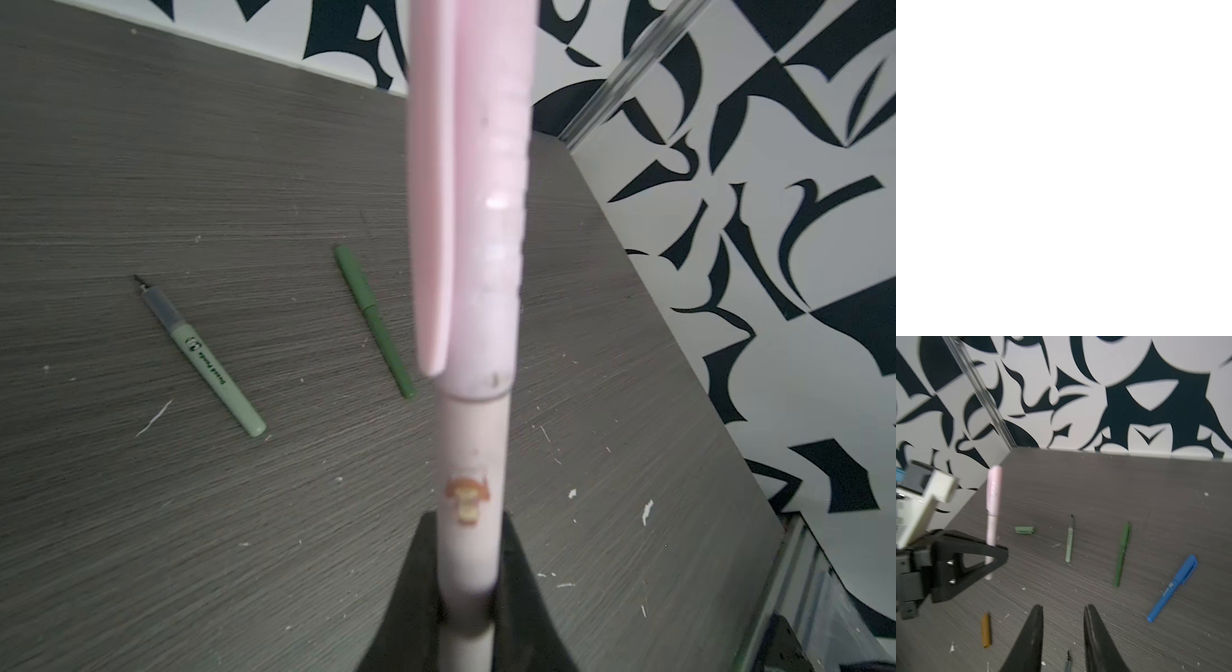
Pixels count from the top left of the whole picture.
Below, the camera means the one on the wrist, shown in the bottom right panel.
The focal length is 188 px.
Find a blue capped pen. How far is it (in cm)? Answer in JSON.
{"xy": [1173, 587], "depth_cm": 32.6}
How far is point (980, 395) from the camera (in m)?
0.73
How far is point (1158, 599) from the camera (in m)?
0.33
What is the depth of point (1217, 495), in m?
0.41
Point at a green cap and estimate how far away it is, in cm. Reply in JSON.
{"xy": [1025, 529], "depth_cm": 51.4}
